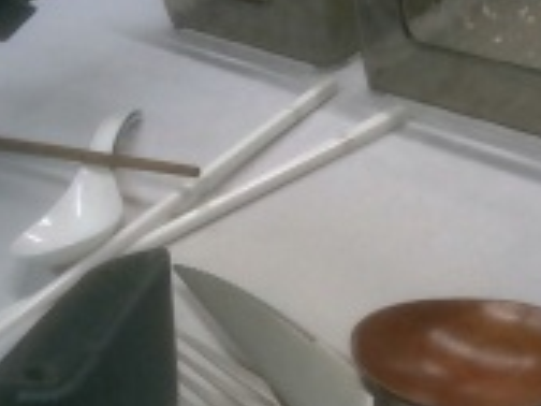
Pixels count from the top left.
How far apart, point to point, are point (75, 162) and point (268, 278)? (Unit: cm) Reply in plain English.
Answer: It comes to 14.5 cm.
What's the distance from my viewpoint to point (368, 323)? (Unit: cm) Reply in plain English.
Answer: It's about 20.0 cm away.
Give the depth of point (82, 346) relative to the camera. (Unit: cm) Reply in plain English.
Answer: About 7.5 cm.
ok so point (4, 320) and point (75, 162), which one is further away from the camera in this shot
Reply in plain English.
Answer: Farther: point (75, 162)
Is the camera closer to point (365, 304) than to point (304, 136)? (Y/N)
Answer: Y
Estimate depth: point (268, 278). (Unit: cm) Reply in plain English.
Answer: Roughly 25.3 cm.
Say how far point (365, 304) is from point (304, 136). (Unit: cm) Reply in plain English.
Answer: Just about 11.3 cm.
